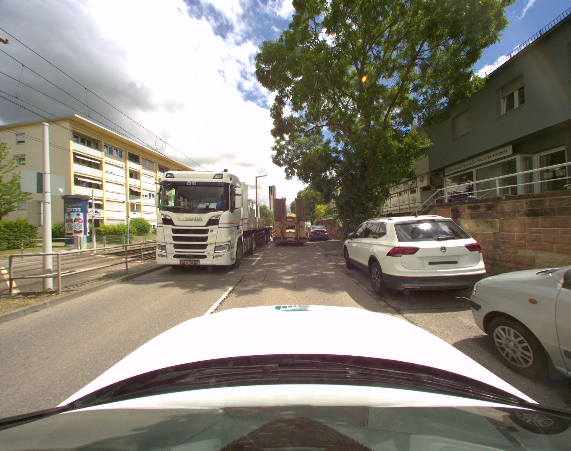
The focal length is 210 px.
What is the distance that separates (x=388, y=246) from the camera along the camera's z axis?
4.15m

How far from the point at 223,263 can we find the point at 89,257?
10069 mm

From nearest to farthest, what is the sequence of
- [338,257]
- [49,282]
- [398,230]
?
[398,230]
[49,282]
[338,257]

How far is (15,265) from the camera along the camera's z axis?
32.6ft

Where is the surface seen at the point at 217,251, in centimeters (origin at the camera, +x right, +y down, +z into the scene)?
(-237, 88, 699)

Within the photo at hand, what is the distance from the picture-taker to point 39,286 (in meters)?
5.48

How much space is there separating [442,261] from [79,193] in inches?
1425

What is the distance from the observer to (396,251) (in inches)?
155

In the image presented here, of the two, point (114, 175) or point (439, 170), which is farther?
point (114, 175)

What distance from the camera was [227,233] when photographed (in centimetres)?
699

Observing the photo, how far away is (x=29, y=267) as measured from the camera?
30.1 ft

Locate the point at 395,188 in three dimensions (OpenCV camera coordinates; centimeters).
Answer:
(926, -307, 1871)

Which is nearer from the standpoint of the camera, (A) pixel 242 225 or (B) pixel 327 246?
(A) pixel 242 225

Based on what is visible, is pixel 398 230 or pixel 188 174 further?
pixel 188 174

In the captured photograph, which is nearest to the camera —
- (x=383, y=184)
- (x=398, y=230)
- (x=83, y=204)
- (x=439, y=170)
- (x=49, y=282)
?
(x=398, y=230)

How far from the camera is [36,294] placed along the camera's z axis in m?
4.85

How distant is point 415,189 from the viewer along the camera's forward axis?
17635 millimetres

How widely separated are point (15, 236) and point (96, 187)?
17.6m

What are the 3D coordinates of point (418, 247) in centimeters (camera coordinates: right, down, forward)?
(230, 40, 380)

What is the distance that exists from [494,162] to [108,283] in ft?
51.4

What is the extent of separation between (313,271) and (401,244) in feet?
11.4

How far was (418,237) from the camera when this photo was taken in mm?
3905

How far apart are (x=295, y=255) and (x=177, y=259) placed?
5674 millimetres
